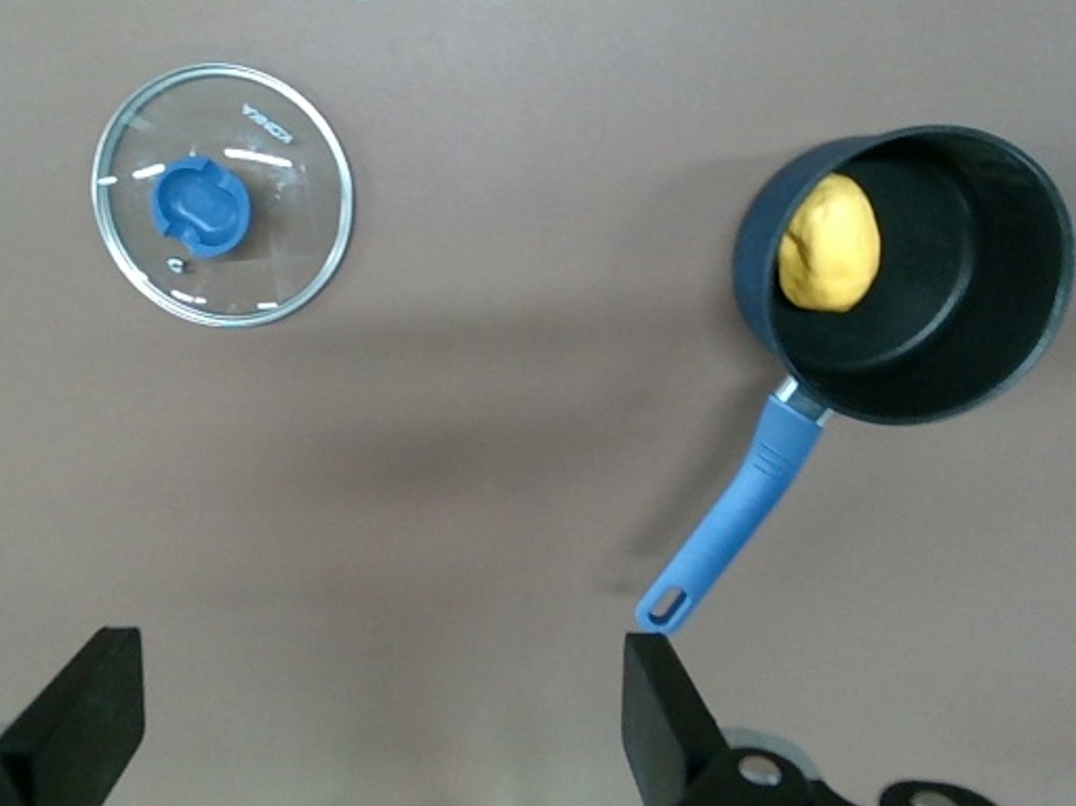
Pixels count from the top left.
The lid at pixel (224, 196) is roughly 0.172 meters across.
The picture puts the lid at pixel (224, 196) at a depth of 0.491 meters.
